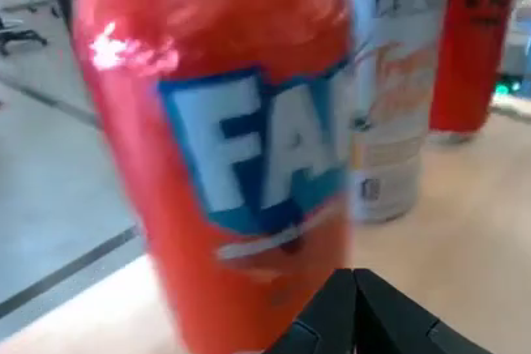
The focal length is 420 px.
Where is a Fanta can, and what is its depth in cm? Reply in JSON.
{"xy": [213, 52], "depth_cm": 7.8}
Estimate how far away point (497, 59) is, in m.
0.248
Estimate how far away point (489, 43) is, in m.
0.235
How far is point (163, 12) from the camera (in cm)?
7.6
